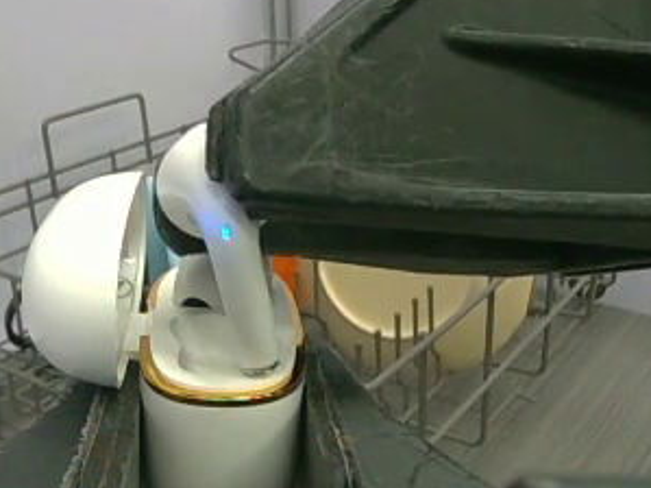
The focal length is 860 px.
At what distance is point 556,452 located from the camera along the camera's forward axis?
2.104 ft

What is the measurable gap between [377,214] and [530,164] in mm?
24

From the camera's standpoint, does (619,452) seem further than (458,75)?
Yes

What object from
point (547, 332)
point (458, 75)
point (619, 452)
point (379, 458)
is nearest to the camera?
point (379, 458)

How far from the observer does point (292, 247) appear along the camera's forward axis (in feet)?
0.392

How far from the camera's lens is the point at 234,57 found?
977mm

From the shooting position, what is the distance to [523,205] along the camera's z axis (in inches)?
4.29

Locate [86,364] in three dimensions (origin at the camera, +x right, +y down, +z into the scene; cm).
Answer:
(-3.1, 1.6, 10.8)

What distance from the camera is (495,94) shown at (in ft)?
0.375

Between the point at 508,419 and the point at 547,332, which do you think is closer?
the point at 508,419

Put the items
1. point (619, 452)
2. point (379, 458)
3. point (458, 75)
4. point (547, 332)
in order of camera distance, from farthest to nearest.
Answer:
point (547, 332)
point (619, 452)
point (458, 75)
point (379, 458)

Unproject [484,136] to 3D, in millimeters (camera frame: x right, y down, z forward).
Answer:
(20, -14, 112)

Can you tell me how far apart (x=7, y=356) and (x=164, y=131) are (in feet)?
1.064

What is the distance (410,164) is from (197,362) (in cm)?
3.7

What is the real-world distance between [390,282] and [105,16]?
1.332 ft

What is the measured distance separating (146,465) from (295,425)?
21 mm

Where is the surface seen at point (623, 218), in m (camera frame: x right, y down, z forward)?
(0.038, -0.003, 0.114)

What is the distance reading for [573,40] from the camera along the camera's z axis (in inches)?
4.57

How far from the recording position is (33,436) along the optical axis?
0.095m

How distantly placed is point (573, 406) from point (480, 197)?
630mm

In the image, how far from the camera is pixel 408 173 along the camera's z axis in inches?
4.15

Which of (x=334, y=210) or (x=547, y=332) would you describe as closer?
(x=334, y=210)

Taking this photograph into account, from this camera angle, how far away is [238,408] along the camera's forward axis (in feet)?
0.349
